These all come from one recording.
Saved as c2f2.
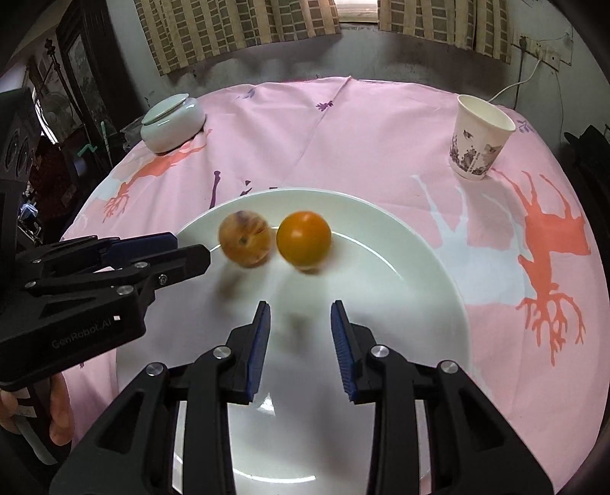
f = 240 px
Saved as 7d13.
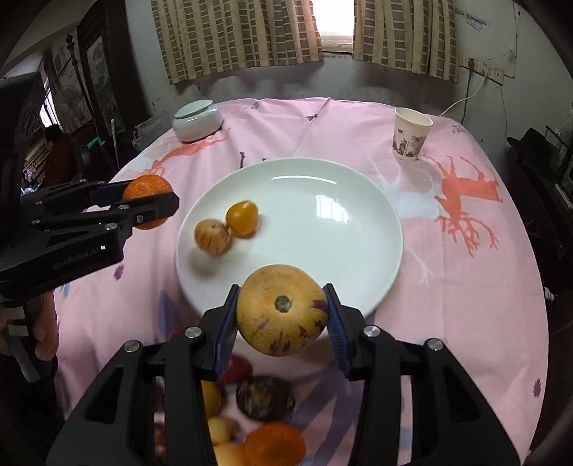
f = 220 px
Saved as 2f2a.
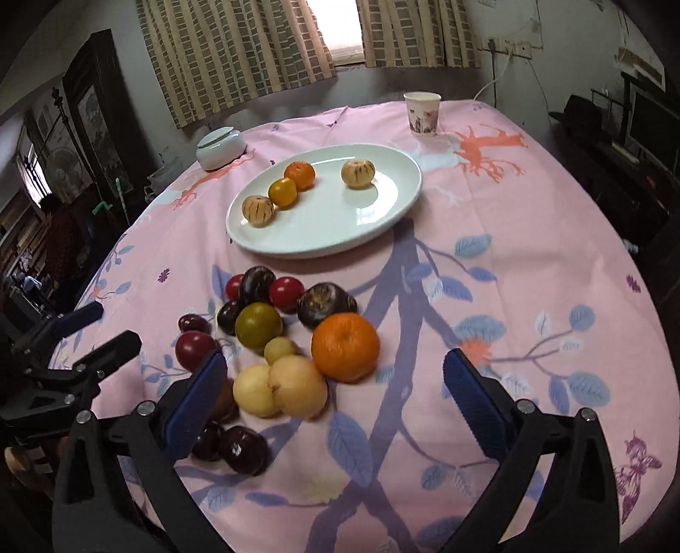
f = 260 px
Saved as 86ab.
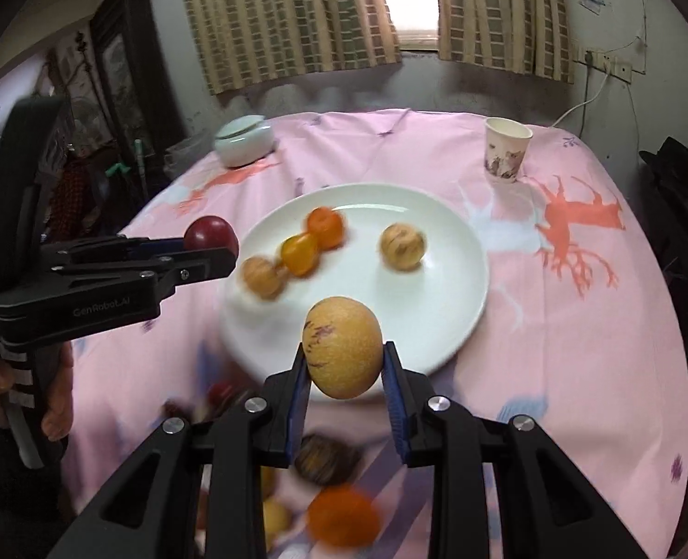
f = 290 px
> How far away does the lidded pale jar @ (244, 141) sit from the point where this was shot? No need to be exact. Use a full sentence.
The lidded pale jar @ (244, 141) sits 50 cm from the camera.
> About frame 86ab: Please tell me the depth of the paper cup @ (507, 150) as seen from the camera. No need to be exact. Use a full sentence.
The camera depth at the paper cup @ (507, 150) is 30 cm.
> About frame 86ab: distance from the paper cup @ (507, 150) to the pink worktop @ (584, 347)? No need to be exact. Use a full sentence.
As the crow flies, the paper cup @ (507, 150) to the pink worktop @ (584, 347) is 26 cm.
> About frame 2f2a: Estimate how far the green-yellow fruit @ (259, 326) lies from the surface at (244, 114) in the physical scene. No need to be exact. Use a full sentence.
Taking depth into account, the surface at (244, 114) and the green-yellow fruit @ (259, 326) are 133 cm apart.
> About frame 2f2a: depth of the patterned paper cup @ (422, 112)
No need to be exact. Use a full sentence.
The camera depth at the patterned paper cup @ (422, 112) is 39 cm.
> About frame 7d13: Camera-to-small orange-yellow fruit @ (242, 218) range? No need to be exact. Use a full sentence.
The estimated depth of the small orange-yellow fruit @ (242, 218) from the camera is 24 cm.
